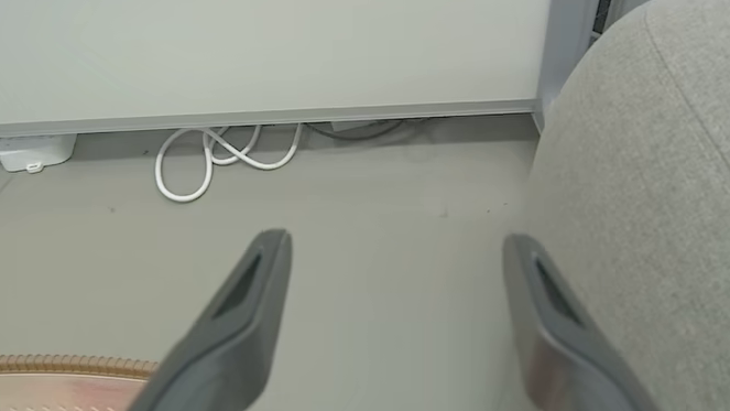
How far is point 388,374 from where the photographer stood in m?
0.516

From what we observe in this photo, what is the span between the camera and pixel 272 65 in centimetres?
65.9

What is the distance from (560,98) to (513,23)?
280mm

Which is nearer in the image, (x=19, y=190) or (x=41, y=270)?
(x=41, y=270)

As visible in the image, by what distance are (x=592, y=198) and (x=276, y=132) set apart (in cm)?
59.4

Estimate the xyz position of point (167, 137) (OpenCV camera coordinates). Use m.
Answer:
(-0.289, -0.100, 0.814)

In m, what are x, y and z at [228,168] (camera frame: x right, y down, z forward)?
(-0.187, -0.051, 0.756)

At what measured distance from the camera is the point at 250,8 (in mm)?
611

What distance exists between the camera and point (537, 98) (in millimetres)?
681

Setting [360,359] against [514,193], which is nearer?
[360,359]

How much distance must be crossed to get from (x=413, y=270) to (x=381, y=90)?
23.3cm

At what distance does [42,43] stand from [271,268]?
688 mm

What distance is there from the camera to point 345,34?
2.065 ft

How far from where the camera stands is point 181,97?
69.5cm

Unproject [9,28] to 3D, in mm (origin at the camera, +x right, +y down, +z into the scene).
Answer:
(-406, -203, 635)

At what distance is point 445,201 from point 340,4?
0.262m

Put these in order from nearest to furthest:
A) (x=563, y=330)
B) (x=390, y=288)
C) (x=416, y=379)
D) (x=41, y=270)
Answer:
(x=563, y=330) → (x=416, y=379) → (x=390, y=288) → (x=41, y=270)

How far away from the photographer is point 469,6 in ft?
1.968

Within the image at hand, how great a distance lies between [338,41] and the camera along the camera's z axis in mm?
635

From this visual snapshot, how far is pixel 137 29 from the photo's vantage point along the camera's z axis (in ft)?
2.077

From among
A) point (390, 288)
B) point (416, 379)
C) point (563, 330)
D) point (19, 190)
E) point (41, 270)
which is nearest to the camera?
point (563, 330)

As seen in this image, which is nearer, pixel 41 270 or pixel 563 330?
pixel 563 330

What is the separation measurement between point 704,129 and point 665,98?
1.26 inches
